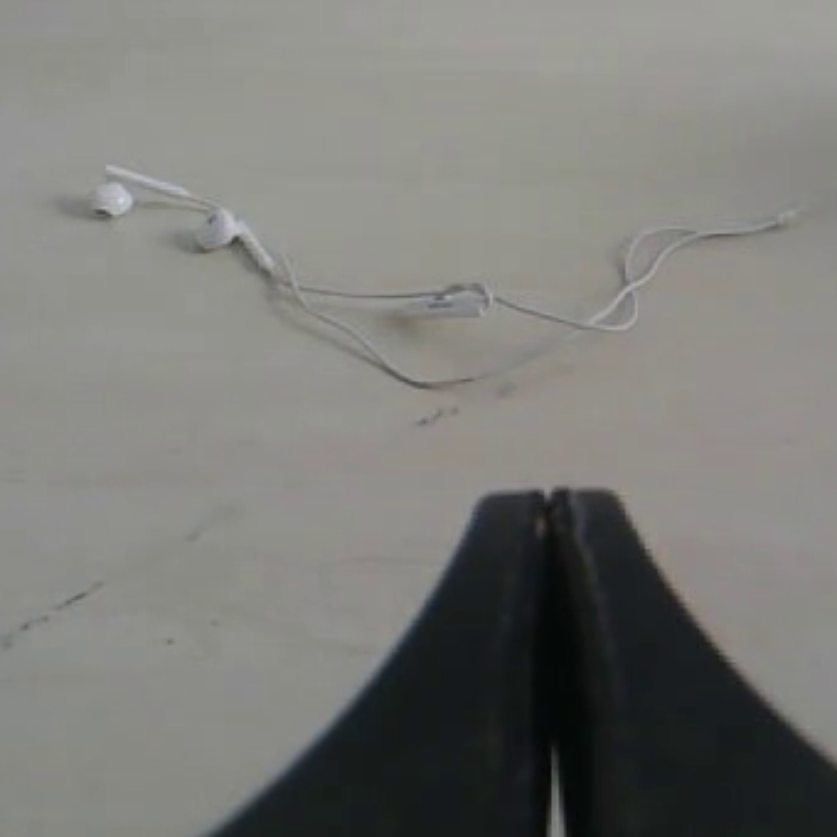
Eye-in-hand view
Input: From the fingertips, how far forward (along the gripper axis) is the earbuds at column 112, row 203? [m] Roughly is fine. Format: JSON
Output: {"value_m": 0.34}
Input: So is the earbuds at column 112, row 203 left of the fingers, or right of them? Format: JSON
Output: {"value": "left"}
